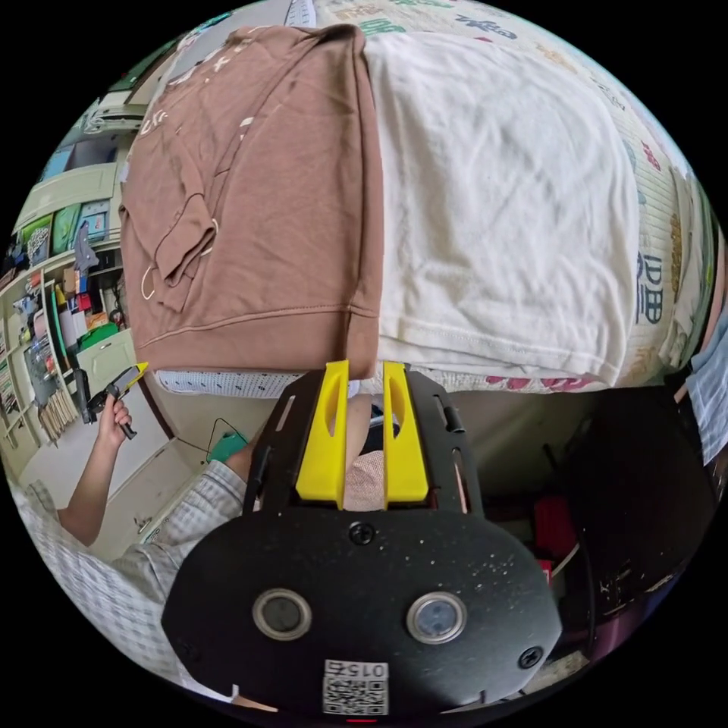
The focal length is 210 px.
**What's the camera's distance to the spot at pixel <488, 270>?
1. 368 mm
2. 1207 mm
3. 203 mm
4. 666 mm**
3

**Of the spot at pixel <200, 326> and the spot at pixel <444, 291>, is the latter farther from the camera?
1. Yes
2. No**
2

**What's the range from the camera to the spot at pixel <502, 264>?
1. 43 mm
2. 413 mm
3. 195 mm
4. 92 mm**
3

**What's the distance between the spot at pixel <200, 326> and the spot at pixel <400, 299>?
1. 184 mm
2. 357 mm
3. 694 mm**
2

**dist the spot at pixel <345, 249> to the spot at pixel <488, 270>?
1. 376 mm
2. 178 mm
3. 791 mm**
2

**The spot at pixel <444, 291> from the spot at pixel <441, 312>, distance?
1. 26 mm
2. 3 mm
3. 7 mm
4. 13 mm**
1

